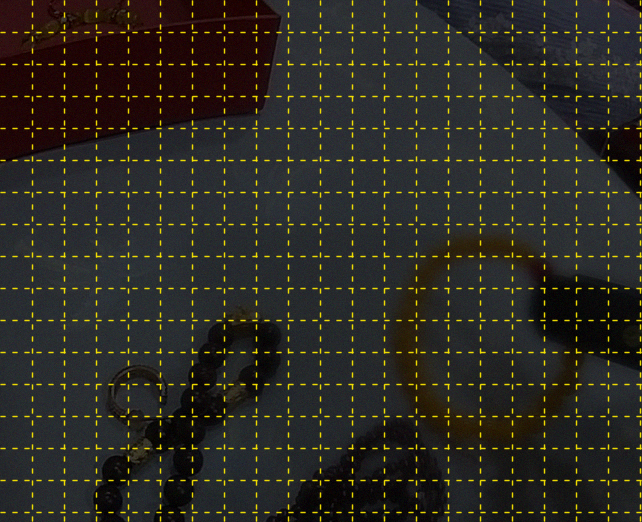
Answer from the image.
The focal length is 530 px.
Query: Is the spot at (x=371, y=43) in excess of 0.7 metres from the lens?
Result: No
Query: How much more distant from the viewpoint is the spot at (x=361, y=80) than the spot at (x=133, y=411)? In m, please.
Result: 0.153
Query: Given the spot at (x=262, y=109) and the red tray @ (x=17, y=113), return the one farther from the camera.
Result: spot at (x=262, y=109)
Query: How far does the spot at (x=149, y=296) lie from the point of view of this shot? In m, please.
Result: 0.165
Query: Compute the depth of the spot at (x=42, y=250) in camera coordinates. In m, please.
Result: 0.169
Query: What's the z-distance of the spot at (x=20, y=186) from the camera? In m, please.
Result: 0.188
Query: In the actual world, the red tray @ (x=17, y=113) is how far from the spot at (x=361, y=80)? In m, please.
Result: 0.180
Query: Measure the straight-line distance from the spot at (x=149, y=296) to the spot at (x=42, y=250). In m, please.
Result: 0.046
